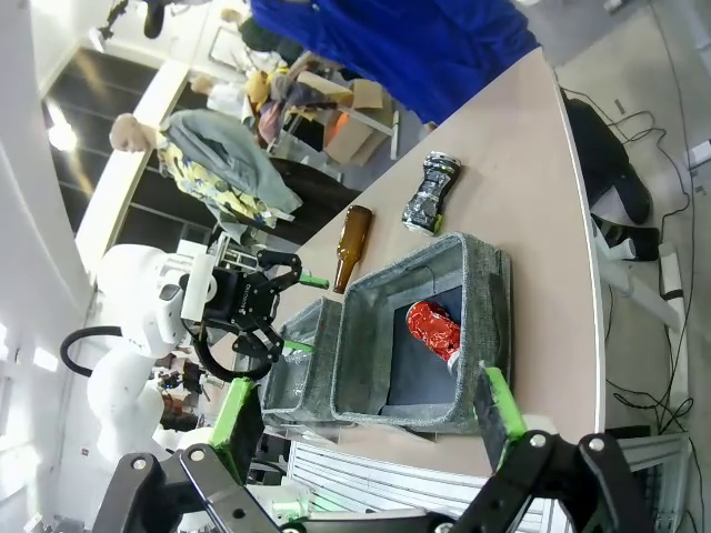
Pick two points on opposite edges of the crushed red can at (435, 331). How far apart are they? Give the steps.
Real span ~ 4.6 cm
Edges: (425, 343), (449, 318)
Span in pixels = sqrt((449 - 425)**2 + (343 - 318)**2) = 35 px
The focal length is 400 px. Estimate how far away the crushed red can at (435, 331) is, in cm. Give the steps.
Depth = focal length * real span / span in pixels = 400 * 4.6 / 35 = 52.6 cm
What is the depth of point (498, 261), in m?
0.479
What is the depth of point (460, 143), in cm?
64.5
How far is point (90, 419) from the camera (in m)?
4.367
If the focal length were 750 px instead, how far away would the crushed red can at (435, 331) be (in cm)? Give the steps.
Depth = focal length * real span / span in pixels = 750 * 4.6 / 35 = 98.6 cm
